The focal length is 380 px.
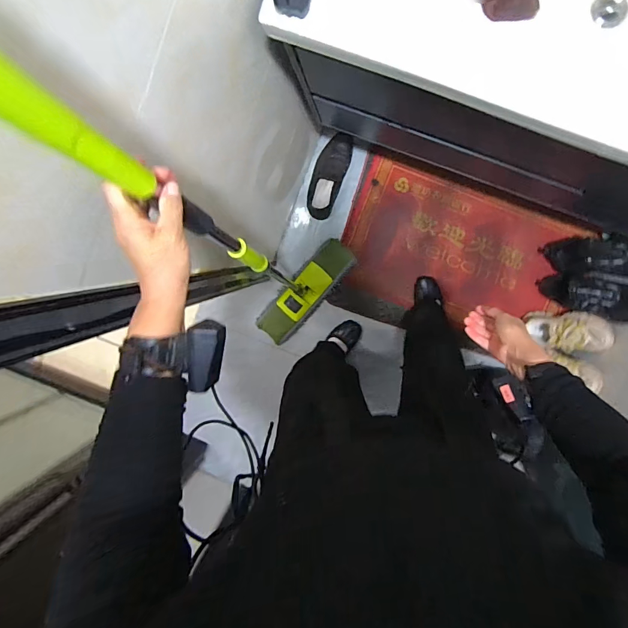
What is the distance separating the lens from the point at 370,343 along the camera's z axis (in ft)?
4.434

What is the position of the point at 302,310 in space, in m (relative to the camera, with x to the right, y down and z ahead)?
(-0.031, -0.020, 1.356)

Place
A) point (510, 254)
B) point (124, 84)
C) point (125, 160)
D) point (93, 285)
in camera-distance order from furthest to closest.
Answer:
1. point (510, 254)
2. point (93, 285)
3. point (124, 84)
4. point (125, 160)

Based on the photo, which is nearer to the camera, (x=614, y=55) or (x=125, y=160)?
(x=125, y=160)

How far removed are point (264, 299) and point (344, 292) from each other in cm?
29.6

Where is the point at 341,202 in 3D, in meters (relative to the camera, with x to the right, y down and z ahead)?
(0.102, -0.390, 1.288)

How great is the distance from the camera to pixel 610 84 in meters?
0.613

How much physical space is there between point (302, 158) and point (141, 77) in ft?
2.953

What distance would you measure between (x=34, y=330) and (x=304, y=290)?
94.8 centimetres

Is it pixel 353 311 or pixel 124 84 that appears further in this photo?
pixel 353 311

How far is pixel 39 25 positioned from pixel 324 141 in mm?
1060

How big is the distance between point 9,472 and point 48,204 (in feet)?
4.472

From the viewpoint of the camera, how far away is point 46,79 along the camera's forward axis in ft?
1.051

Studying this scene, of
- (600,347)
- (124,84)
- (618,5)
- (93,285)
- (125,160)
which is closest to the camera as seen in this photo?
(125,160)

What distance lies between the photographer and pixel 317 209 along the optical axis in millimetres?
1295

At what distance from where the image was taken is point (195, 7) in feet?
1.441

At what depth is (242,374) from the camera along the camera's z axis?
4.686 ft

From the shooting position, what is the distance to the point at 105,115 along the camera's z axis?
0.392m

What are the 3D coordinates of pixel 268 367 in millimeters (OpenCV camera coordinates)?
(-156, 182, 1438)

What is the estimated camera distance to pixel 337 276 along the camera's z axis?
1.326 meters

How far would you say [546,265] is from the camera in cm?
119.0

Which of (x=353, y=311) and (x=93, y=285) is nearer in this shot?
(x=93, y=285)

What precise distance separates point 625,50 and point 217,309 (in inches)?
51.06
